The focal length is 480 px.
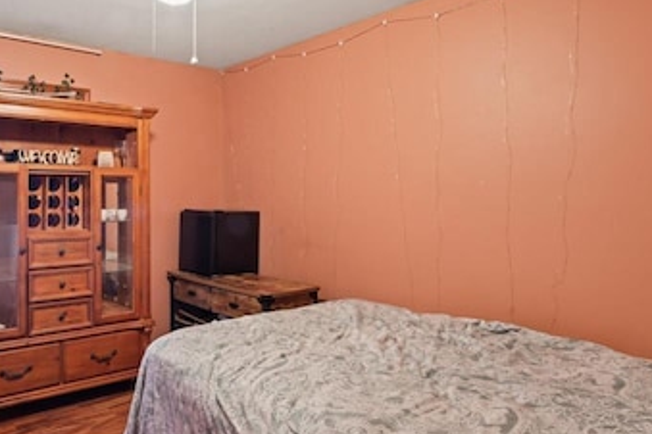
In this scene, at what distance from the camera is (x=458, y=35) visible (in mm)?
2617

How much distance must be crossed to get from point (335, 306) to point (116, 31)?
7.03 feet

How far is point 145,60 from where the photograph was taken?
11.1ft

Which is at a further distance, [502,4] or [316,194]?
[316,194]

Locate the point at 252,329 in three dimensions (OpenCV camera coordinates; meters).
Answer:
(-0.35, 0.50, 2.15)

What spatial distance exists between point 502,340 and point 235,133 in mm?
2443

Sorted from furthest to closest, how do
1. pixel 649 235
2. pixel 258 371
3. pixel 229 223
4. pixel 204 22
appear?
1. pixel 229 223
2. pixel 204 22
3. pixel 649 235
4. pixel 258 371

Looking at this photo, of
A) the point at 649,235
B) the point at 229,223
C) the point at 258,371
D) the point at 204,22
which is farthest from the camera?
the point at 229,223

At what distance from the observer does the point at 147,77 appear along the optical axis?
3.38 metres

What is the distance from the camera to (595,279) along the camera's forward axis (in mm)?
2307

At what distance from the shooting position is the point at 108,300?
285cm

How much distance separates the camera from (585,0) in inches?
90.1

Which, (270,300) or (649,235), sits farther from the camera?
(270,300)

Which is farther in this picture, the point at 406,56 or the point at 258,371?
the point at 406,56

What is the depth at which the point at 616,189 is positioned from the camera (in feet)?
7.38

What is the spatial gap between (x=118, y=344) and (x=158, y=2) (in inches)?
80.8

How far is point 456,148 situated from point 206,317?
1.91 m

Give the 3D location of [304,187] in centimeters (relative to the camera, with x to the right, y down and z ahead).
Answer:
(-18, -20, 332)

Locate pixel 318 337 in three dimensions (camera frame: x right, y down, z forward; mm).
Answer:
(-59, 522, 2156)

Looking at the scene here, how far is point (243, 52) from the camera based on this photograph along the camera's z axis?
11.4 feet

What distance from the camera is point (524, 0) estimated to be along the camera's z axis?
243 centimetres

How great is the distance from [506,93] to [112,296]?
96.8 inches

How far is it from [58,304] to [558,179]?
2617 millimetres
